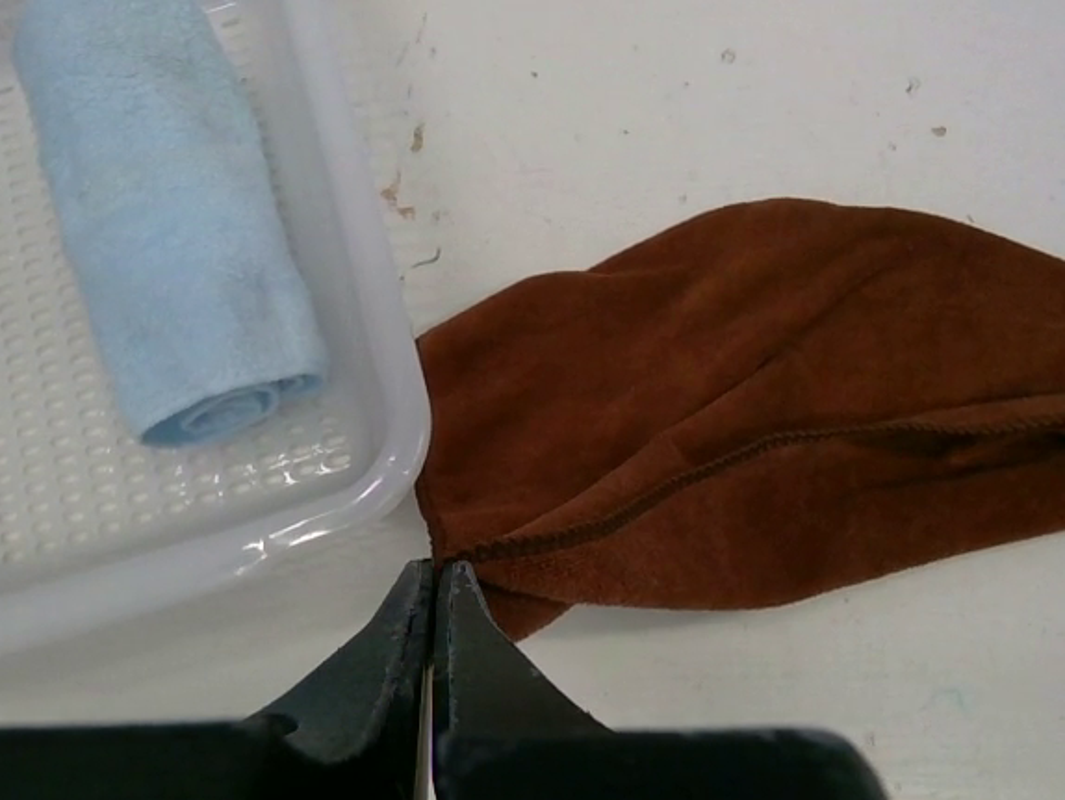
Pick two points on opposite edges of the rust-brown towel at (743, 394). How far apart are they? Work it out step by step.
Actual span ≈ 17.7 cm
Edges: (721, 210), (769, 604)
Span in the image = √((769 − 721)² + (604 − 210)²) = 397 px
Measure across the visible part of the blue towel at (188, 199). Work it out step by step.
Actual span ≈ 8.6 cm
Edges: (63, 238), (267, 176)
Span in the image = √((267 − 63)² + (238 − 176)²) = 213 px
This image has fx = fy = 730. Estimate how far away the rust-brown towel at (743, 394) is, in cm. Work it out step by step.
Distance from the camera = focal length × actual span ÷ span in the image = 730 × 17.7 ÷ 397 = 32.5 cm
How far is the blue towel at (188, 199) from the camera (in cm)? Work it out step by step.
Distance from the camera = focal length × actual span ÷ span in the image = 730 × 8.6 ÷ 213 = 29.5 cm
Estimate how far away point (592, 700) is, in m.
0.30
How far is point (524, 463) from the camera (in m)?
0.31
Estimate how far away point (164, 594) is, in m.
0.22
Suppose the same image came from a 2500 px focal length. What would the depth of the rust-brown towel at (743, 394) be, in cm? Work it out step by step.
Distance from the camera = focal length × actual span ÷ span in the image = 2500 × 17.7 ÷ 397 = 111.5 cm
